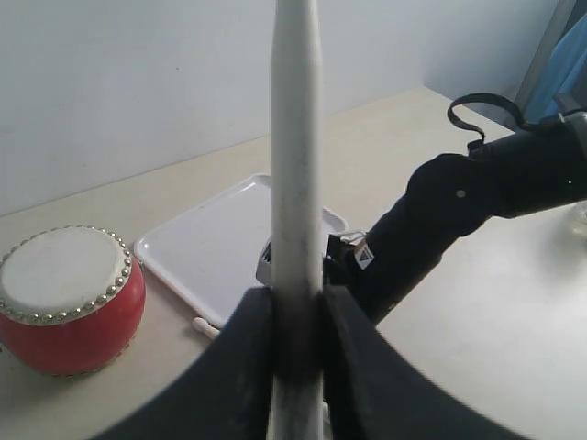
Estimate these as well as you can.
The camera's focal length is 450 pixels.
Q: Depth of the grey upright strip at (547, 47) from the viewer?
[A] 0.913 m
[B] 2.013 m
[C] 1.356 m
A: C
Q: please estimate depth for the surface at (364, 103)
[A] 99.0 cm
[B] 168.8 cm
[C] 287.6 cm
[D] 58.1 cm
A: A
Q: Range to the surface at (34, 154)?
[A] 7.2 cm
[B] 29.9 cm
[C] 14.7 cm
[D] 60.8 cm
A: D
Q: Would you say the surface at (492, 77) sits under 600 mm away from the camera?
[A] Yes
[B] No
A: B
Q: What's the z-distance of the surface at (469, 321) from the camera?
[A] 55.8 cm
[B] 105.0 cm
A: A
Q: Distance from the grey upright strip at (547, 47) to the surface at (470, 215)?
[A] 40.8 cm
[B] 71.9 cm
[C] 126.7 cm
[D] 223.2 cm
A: C
